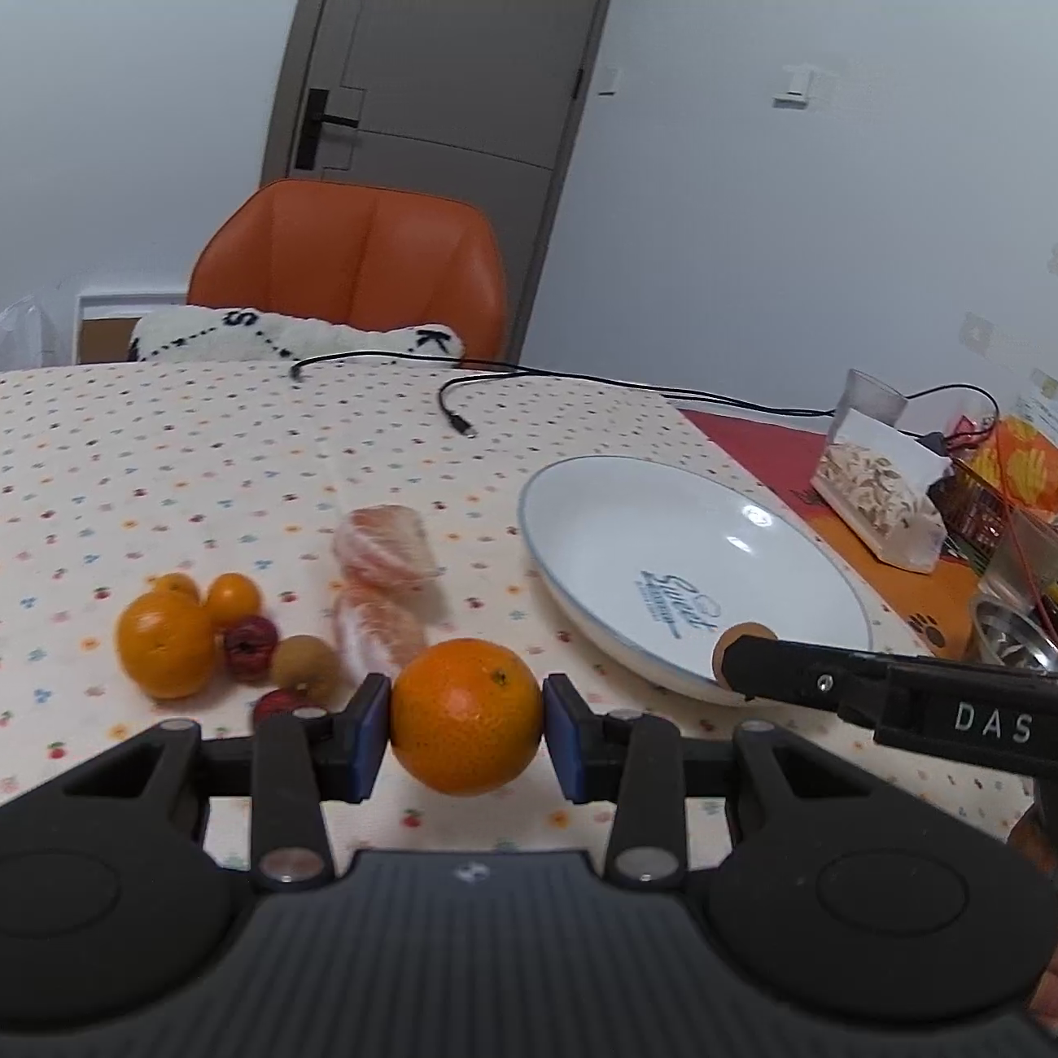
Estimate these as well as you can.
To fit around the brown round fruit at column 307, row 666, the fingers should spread 26 millimeters.
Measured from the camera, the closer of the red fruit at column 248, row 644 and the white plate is the red fruit.
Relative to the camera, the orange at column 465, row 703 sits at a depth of 129 millimeters.
